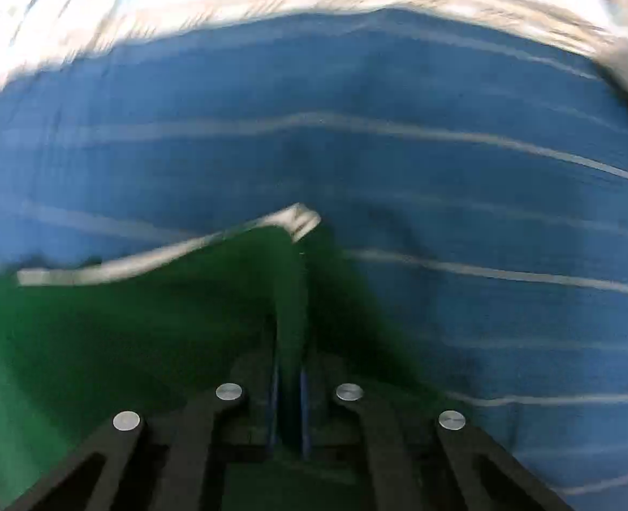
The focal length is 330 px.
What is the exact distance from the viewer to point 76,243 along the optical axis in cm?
16.4

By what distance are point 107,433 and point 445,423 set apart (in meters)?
0.078

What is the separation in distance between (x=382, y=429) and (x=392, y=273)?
75 millimetres

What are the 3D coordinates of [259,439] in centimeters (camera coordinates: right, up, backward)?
(-1.1, -4.1, -6.7)

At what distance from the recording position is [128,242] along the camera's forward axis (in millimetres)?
157

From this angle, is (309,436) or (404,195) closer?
(309,436)

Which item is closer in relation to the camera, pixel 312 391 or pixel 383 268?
pixel 312 391

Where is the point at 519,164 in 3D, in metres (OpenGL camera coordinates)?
(0.089, 0.038, -0.123)

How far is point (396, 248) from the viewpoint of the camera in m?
0.132

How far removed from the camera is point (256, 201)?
5.70 inches

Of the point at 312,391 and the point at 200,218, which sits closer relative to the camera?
the point at 312,391

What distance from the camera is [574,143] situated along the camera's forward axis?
116mm

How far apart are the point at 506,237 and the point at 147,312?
15.5 cm

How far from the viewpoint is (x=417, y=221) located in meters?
0.130

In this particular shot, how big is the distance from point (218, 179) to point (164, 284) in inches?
2.11

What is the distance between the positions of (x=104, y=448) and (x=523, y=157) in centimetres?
17.4

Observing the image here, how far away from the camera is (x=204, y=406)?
7.2 centimetres

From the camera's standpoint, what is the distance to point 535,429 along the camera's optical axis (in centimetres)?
11.8

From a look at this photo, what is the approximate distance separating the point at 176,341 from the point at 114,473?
0.083m

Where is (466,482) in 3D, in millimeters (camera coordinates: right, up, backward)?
(31, -45, -51)

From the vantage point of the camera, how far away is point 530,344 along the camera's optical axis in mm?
120
